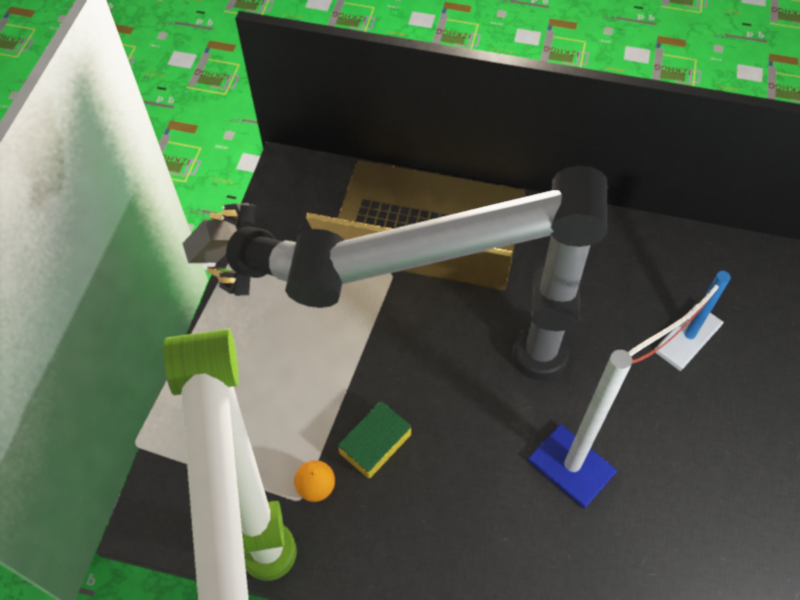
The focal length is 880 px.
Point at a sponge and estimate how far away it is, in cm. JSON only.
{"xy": [375, 439], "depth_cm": 139.8}
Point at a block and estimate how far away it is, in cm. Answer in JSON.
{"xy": [208, 241], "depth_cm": 129.6}
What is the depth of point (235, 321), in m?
1.549
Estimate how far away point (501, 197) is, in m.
1.669
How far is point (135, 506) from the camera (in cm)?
138.2
